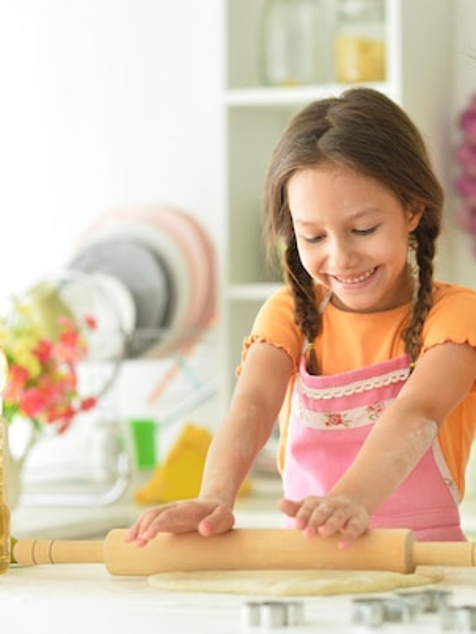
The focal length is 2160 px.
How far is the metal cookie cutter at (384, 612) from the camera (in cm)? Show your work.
Edge pixels: (351, 612), (417, 611)
True span across the line of sight ≈ 5.5 cm
Apparent span = √((417 − 351)² + (612 − 611)²) = 66 px
Distance = focal length × true span ÷ apparent span = 2160 × 5.5 ÷ 66 = 180.0 cm
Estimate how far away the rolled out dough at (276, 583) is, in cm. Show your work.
Edge pixels: (147, 583), (437, 583)
True span across the line of sight ≈ 26.7 cm
Apparent span = 437 − 147 = 290 px
Distance = focal length × true span ÷ apparent span = 2160 × 26.7 ÷ 290 = 198.9 cm
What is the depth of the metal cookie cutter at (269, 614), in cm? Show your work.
Edge pixels: (243, 614), (303, 614)
True span across the line of sight ≈ 5.1 cm
Apparent span = 303 − 243 = 60 px
Distance = focal length × true span ÷ apparent span = 2160 × 5.1 ÷ 60 = 183.6 cm
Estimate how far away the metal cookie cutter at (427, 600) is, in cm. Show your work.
Edge pixels: (395, 594), (451, 594)
True span across the line of sight ≈ 4.8 cm
Apparent span = 451 − 395 = 56 px
Distance = focal length × true span ÷ apparent span = 2160 × 4.8 ÷ 56 = 185.1 cm
